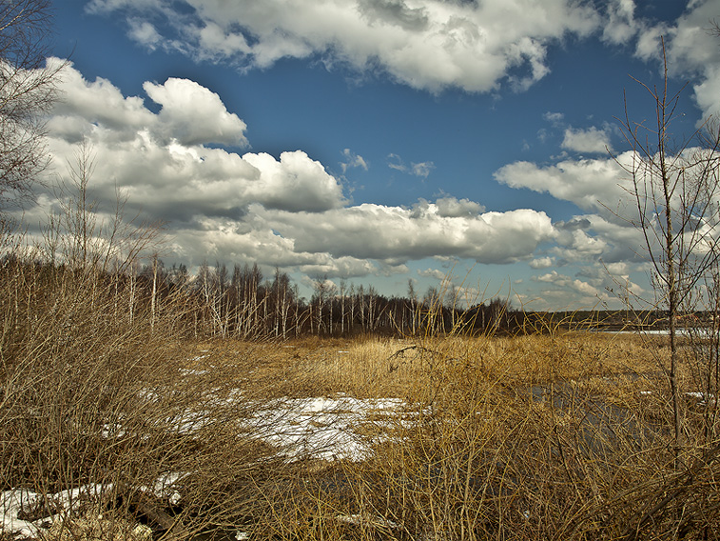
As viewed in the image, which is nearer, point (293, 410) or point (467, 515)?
point (467, 515)

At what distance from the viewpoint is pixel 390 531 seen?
3291mm

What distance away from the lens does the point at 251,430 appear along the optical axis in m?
6.05

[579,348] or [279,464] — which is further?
[279,464]

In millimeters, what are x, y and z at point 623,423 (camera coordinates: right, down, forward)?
(2178, 1264, 3607)

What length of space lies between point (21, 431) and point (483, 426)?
4.40 metres

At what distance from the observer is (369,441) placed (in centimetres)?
536

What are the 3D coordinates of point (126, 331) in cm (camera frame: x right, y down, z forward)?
(-300, 80, 578)

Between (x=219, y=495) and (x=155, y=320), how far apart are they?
305cm

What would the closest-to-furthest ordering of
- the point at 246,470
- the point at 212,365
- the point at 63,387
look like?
the point at 63,387 < the point at 246,470 < the point at 212,365

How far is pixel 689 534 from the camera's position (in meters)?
2.54

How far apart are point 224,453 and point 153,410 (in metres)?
1.00

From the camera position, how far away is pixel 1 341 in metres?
4.35

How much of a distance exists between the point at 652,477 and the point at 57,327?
18.0 feet

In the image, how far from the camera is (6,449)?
4.44m

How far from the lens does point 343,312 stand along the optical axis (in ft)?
179

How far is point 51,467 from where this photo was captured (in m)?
4.14

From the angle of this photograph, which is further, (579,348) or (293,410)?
(293,410)

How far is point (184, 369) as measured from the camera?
6202mm

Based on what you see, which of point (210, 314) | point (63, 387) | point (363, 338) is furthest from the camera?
point (363, 338)

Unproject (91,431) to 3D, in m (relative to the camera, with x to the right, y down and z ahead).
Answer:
(-2.70, 1.63, 4.53)

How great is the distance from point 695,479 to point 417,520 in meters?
1.84

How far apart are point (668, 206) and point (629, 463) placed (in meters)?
1.91
